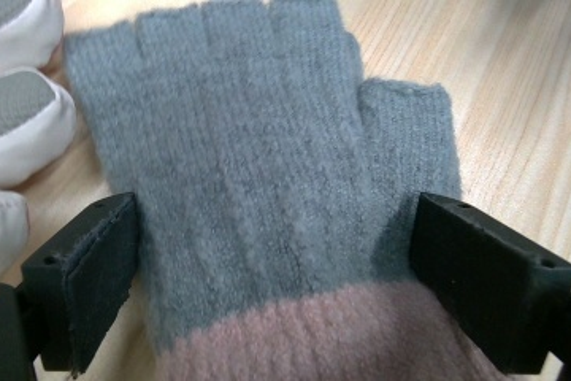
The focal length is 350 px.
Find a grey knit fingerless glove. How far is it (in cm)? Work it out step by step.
Location: (265, 159)
Endpoints: (145, 230), (458, 170)
Span in pixels = √((458 − 145)² + (230 − 170)²) = 319 px
Physical span ≈ 8.9 cm
Depth = focal length × physical span ÷ span in pixels = 350 × 8.9 ÷ 319 = 9.8 cm
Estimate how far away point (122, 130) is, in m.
0.096
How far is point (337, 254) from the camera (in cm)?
8.6
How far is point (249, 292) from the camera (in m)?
0.082
